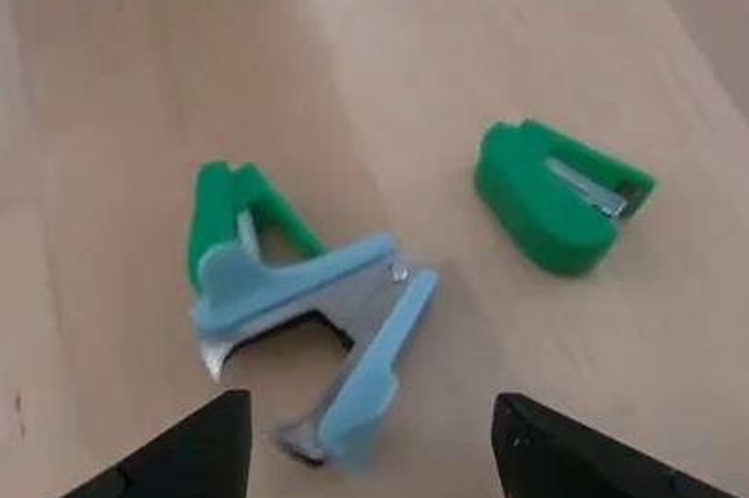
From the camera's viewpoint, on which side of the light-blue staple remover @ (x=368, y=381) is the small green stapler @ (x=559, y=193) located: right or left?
Right
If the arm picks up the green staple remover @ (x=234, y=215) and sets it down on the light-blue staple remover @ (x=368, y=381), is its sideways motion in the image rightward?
Yes
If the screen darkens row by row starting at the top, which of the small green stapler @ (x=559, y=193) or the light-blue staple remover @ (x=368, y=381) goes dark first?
The small green stapler
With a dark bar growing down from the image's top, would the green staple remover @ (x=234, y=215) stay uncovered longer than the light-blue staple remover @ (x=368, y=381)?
No
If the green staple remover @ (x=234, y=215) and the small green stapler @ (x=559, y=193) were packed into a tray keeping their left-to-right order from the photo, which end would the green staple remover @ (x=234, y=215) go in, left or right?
Left
